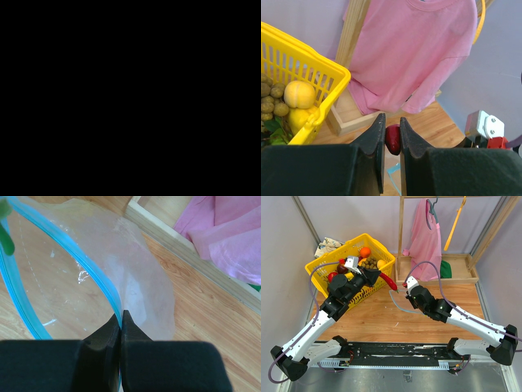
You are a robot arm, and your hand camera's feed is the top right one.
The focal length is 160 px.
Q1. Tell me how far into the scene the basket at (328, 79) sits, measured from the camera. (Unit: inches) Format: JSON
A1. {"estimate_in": 14.1}

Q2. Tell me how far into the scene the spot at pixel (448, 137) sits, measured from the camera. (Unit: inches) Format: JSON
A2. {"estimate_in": 28.3}

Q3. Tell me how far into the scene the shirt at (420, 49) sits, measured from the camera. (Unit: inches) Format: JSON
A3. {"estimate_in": 16.5}

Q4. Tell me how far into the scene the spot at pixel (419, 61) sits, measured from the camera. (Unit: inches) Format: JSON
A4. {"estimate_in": 16.8}

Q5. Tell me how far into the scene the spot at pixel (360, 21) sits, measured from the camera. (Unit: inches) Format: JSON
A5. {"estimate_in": 12.9}

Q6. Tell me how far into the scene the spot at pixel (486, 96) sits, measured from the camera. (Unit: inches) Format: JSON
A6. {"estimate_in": 28.6}

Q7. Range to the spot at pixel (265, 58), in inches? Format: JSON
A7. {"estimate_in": 14.3}

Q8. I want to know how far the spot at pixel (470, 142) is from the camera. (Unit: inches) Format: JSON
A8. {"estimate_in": 10.2}

